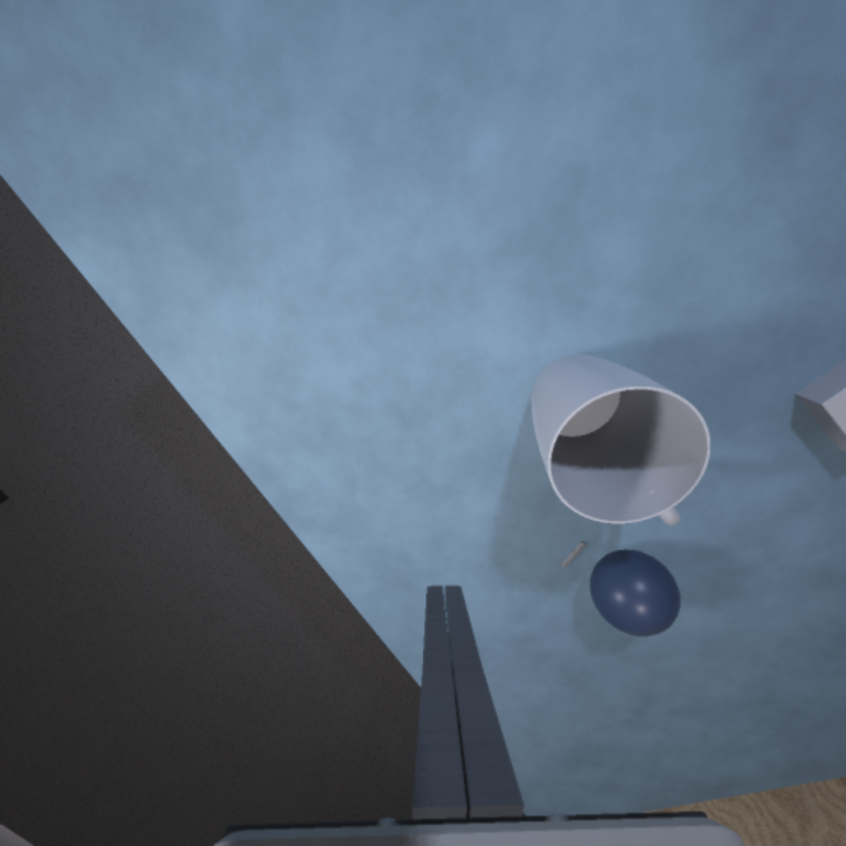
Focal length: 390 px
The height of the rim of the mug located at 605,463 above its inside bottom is 4 inches.
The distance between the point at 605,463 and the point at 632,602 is 5 inches.
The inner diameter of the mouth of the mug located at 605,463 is 3 inches.
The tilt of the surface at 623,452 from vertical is 5°.
